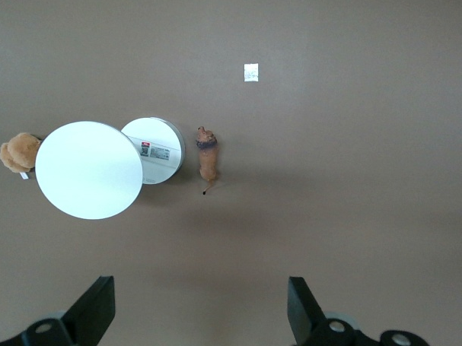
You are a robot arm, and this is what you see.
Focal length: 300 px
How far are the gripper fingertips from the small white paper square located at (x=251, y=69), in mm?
422

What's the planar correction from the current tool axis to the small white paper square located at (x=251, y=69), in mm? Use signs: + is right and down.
[62, -208]

